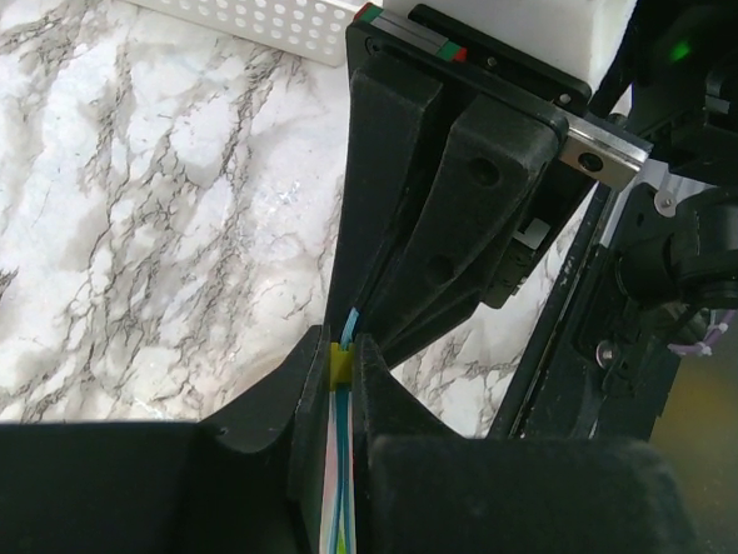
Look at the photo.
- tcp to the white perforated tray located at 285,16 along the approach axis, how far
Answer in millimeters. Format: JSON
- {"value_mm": 324}
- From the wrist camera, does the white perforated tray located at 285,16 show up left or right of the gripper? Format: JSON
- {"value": "left"}
